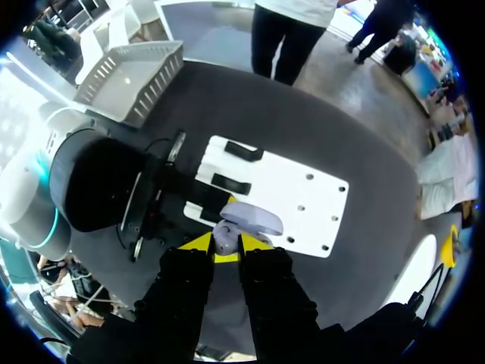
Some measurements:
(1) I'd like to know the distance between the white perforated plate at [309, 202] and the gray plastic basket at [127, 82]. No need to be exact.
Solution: 57 cm
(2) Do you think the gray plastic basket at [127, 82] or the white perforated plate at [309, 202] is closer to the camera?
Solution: the white perforated plate
